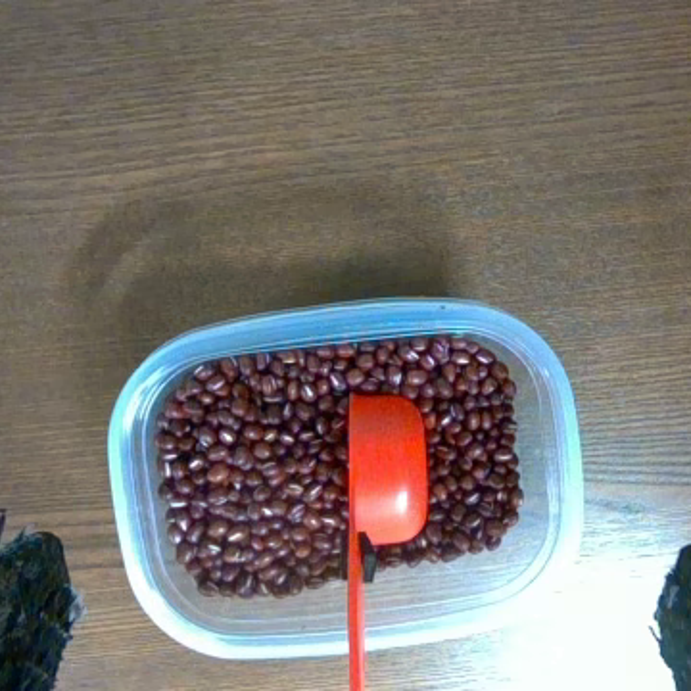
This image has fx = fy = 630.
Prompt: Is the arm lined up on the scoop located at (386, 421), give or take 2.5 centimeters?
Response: no

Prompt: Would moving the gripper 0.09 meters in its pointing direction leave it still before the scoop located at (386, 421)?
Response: yes

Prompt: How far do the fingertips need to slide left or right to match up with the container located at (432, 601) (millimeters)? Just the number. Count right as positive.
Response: 21

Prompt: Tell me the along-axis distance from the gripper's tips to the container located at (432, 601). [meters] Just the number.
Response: 0.095

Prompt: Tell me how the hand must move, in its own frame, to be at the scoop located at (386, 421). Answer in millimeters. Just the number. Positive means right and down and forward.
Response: (4, 47, 121)

